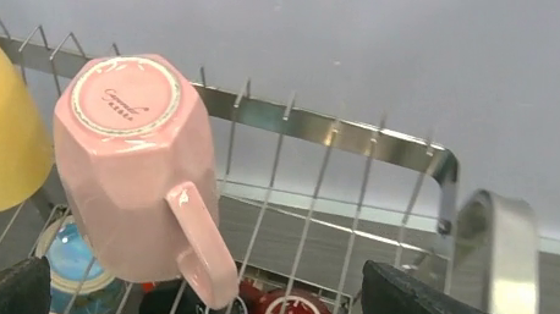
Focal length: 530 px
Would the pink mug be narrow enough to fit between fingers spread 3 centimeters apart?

No

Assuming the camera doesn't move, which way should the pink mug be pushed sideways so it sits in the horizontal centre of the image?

Right

